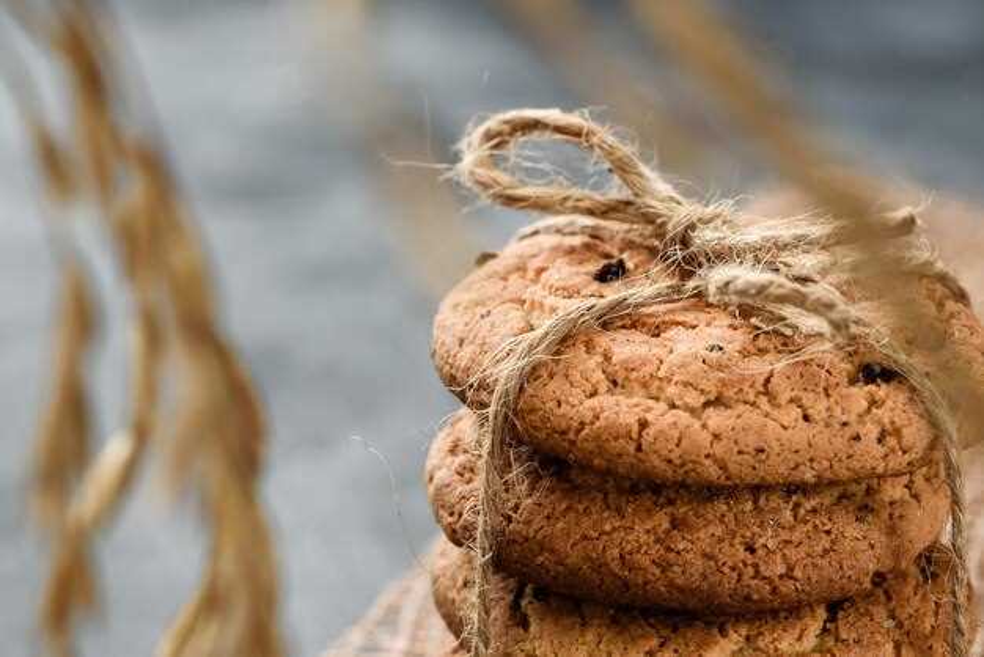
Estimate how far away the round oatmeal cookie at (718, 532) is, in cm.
35.5
